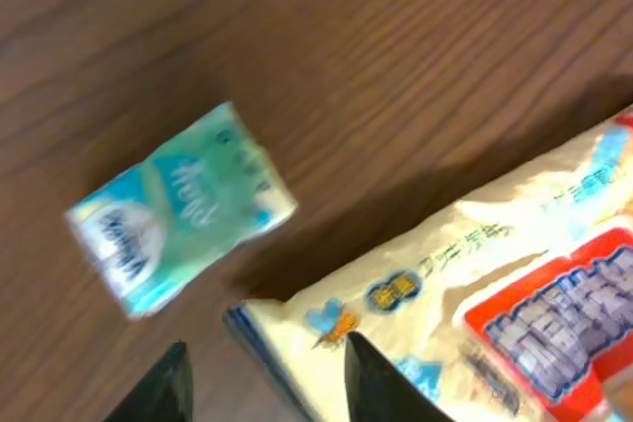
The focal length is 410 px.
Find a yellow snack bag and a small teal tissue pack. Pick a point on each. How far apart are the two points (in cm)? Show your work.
Yellow snack bag: at (514, 290), depth: about 15.2 cm
Small teal tissue pack: at (180, 208), depth: about 15.1 cm
Gap across the image: about 12.8 cm
Depth gap = 15.2 - 15.1 = 0.1 cm
Straight-line distance = sqrt(gap across the image^2 + depth gap^2) = sqrt(12.8^2 + 0.1^2) = 12.8 cm
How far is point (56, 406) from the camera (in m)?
0.175
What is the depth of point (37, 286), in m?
0.178
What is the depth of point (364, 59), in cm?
19.0
